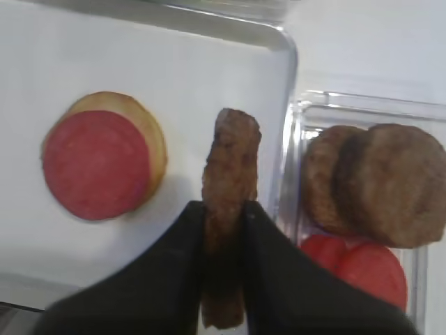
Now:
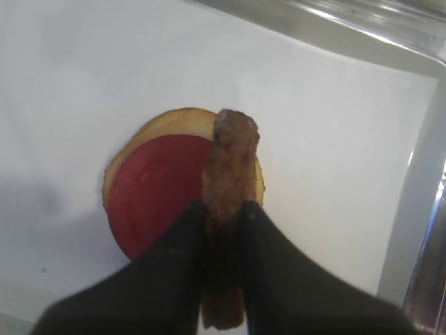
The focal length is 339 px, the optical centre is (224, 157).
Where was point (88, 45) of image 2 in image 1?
[28, 58]
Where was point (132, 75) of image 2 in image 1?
[62, 74]
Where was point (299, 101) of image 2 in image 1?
[190, 75]
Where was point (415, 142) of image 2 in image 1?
[283, 92]
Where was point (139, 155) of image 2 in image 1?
[66, 127]
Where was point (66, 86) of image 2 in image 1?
[15, 90]
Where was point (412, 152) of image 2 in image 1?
[282, 100]
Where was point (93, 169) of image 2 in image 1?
[42, 147]
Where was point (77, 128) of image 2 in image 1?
[27, 119]
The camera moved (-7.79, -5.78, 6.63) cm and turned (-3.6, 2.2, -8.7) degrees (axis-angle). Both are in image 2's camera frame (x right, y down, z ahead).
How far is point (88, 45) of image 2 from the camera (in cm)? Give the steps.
Same point in image 1: (28, 58)
Lens distortion: small
Without the rotation = (28, 58) rotated by (3.6, -2.2, 8.7) degrees = (25, 1)
Disparity in x = 25 - 88 = -63 px
Pixels from centre = 25 - 224 = -199 px
Depth = (focal length * move right - pixels from centre * move ahead) / disparity = (339 * (-7.79) - (-199) * 6.63) / (-63) = (-2640.81 - (-1319.37)) / (-63) = -1321.44 / (-63) = 21.0 cm
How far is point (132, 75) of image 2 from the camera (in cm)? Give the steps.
Same point in image 1: (62, 74)
Lens distortion: small
Without the rotation = (62, 74) rotated by (3.6, -2.2, 8.7) degrees = (59, 24)
Disparity in x = 59 - 132 = -73 px
Pixels from centre = 59 - 224 = -165 px
Depth = (focal length * move right - pixels from centre * move ahead) / disparity = (339 * (-7.79) - (-165) * 6.63) / (-73) = (-2640.81 - (-1093.95)) / (-73) = -1546.86 / (-73) = 21.2 cm
